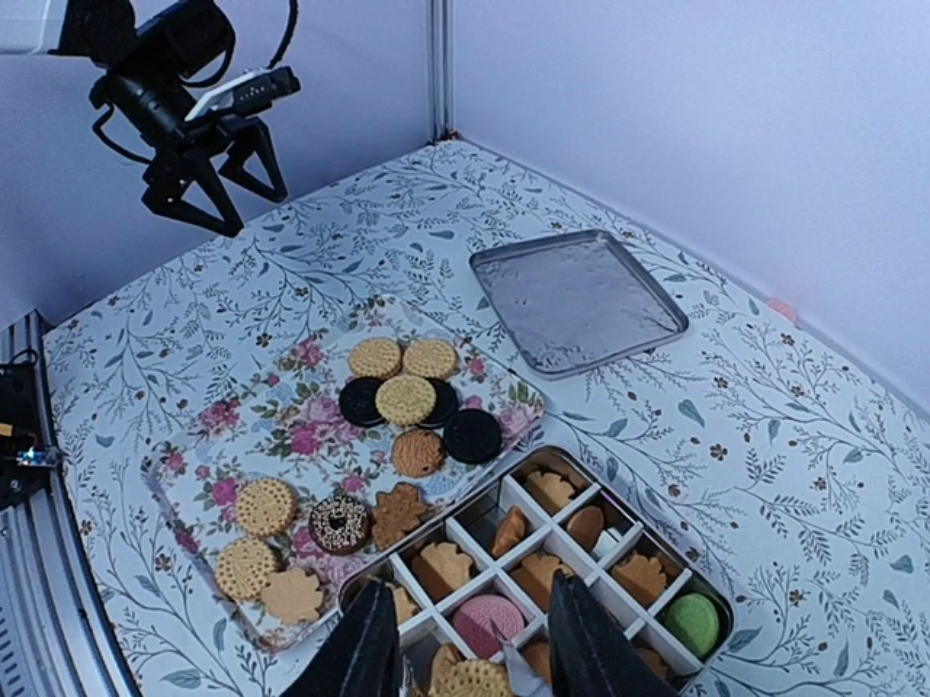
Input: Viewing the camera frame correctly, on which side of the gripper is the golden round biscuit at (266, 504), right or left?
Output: Left
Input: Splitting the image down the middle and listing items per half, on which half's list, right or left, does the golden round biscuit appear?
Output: Left
